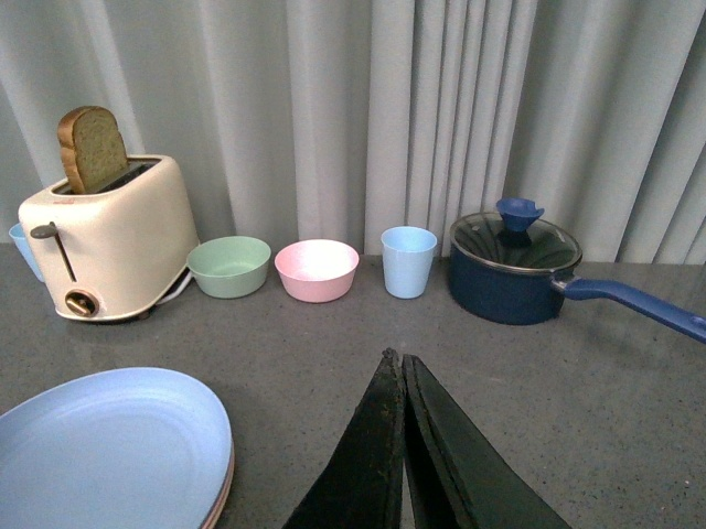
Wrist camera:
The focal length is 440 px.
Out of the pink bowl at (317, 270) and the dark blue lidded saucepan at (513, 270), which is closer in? the dark blue lidded saucepan
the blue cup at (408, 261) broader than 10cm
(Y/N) N
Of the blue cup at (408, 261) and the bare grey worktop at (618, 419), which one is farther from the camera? the blue cup
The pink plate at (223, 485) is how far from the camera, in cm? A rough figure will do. approx. 32cm
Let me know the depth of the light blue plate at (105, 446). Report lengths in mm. approx. 380mm
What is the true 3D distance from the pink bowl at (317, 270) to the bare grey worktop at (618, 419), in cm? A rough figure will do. approx. 42cm
